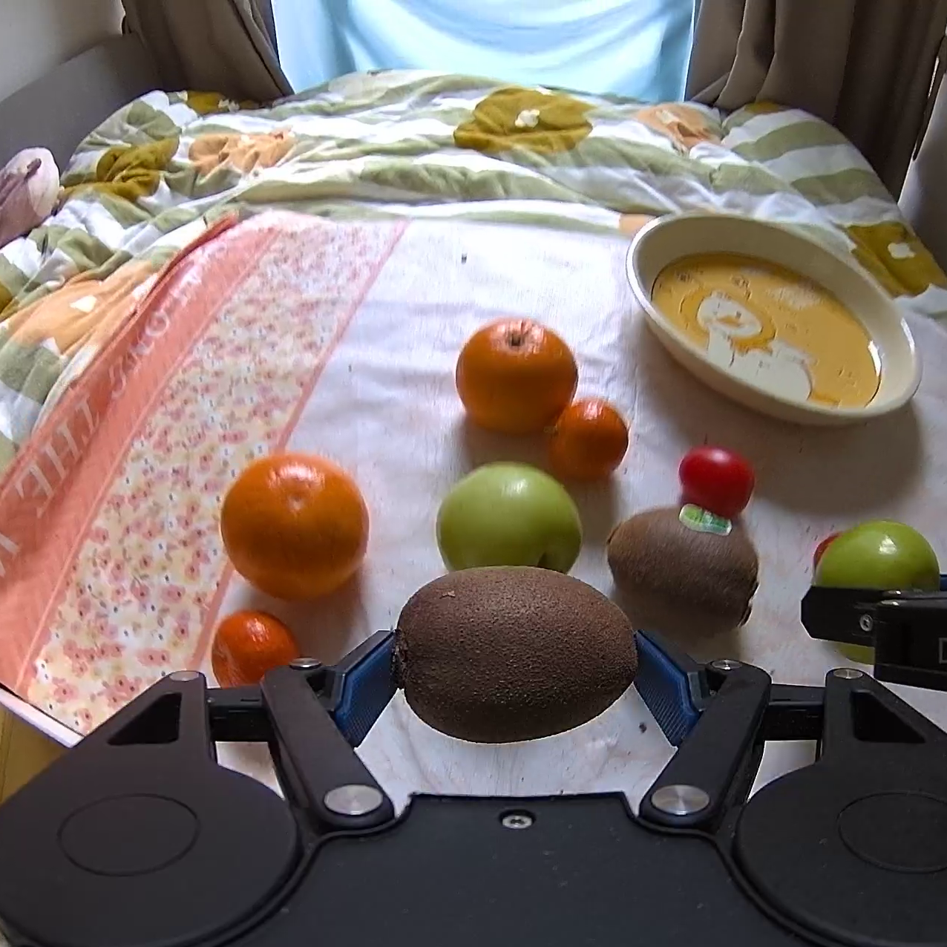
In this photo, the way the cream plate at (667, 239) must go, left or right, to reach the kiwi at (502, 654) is left.
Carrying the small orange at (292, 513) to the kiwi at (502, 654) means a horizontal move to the right in the frame.
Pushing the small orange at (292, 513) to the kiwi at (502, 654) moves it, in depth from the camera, closer
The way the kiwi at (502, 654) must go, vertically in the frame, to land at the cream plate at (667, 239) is up.
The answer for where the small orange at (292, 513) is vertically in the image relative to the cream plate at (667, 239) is down.
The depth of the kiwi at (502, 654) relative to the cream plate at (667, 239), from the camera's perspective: closer.
